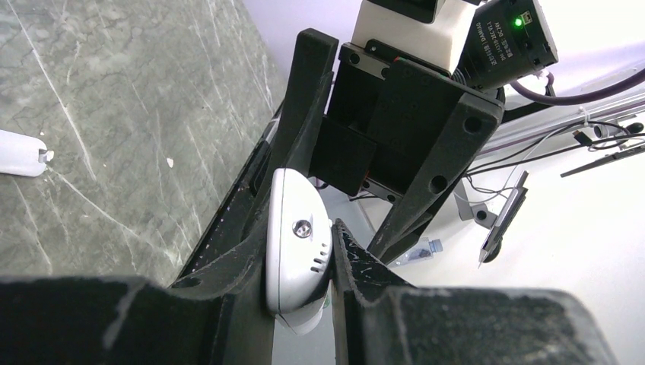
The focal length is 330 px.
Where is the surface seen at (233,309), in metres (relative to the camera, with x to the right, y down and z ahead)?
(-0.017, 0.024, 0.062)

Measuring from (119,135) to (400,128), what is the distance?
23.4cm

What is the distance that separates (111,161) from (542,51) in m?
0.32

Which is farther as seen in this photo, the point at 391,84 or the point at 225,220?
the point at 225,220

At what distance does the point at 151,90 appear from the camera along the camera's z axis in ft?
1.07

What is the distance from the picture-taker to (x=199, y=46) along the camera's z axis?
0.43 meters

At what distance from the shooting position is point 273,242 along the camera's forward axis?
0.300ft

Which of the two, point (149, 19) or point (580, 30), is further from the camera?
point (580, 30)

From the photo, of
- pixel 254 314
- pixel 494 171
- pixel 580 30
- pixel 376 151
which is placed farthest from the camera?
pixel 494 171

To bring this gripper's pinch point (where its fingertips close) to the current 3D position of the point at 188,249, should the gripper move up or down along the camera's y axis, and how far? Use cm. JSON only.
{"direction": "down", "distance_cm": 4.3}

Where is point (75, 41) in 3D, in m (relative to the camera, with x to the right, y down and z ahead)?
(-0.201, -0.117, 0.266)

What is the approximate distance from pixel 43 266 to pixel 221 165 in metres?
0.22

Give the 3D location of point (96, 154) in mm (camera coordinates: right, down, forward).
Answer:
(-174, -23, 252)

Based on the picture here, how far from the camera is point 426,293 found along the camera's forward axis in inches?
1.33

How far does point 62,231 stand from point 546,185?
0.90 m

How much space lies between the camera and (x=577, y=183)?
2.488 ft

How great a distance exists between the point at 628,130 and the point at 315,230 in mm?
826

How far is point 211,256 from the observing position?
0.33 meters

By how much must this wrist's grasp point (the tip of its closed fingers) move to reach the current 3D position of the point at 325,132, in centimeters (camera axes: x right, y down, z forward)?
(0.9, -5.1, 6.2)

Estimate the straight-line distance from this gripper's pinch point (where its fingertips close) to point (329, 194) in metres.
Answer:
0.57

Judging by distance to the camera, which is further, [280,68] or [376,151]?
[280,68]

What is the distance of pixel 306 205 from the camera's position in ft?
0.33

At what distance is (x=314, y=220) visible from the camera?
9.7 cm

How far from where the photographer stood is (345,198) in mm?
824

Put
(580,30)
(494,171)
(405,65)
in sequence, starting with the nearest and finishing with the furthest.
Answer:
1. (405,65)
2. (580,30)
3. (494,171)

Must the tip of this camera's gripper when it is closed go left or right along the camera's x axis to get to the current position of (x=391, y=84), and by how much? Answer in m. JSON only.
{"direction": "right", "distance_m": 0.043}

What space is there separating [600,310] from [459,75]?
858 millimetres
